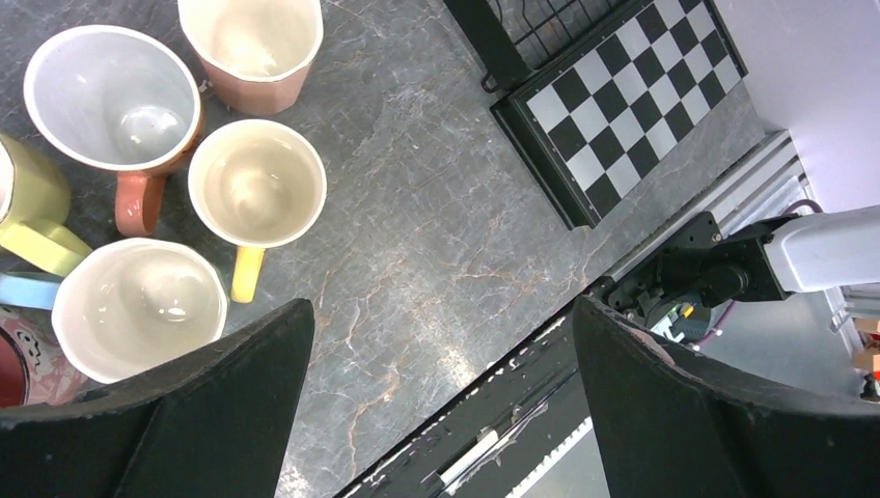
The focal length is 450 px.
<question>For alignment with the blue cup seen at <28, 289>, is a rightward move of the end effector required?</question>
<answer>No</answer>
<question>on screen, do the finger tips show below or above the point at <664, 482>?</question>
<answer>Above</answer>
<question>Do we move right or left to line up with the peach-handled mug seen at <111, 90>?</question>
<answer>left</answer>
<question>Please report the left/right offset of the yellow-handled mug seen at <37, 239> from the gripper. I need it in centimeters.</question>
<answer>left: 21.7</answer>
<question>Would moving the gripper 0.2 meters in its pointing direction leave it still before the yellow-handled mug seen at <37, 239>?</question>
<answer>No</answer>
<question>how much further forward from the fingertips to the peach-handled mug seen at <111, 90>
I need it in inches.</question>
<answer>7.5</answer>
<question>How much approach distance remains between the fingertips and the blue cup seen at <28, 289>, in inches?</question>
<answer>2.1</answer>
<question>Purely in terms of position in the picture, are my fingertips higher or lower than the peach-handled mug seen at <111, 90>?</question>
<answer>Lower</answer>
